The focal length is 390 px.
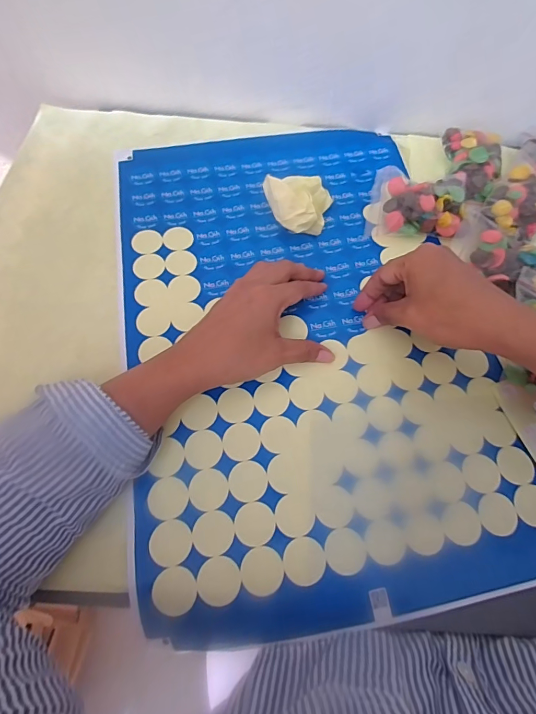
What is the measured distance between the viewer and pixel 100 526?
11.41 inches

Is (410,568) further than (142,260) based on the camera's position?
No

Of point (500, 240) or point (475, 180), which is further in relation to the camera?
point (475, 180)

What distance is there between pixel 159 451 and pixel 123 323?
0.398 ft

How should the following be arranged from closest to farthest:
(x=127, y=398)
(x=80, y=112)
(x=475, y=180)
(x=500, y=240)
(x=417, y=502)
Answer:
(x=127, y=398) → (x=417, y=502) → (x=500, y=240) → (x=475, y=180) → (x=80, y=112)

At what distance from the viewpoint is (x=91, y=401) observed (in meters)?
0.27

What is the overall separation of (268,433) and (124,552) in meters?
0.13

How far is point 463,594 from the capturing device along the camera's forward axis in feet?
0.91

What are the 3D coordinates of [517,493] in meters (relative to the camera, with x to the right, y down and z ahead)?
(0.193, 0.105, 0.303)

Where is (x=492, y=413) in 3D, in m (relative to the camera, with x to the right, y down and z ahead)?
(0.190, 0.048, 0.329)

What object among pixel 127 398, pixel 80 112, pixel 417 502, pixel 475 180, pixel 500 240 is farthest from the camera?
pixel 80 112

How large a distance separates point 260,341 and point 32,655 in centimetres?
22.1

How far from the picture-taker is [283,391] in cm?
33.4

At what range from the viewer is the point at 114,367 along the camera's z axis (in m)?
0.34

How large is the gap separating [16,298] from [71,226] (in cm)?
9.0

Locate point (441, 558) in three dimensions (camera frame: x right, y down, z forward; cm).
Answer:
(12.4, 14.4, 28.5)

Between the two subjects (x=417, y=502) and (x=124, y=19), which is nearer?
(x=417, y=502)

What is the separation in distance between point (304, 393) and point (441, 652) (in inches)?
7.64

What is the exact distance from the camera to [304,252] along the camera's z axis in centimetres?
39.2

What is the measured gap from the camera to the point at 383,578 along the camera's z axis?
0.28 m

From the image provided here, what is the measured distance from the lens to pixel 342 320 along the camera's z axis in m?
0.36

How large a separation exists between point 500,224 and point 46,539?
46.6 centimetres

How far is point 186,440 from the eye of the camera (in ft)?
1.04
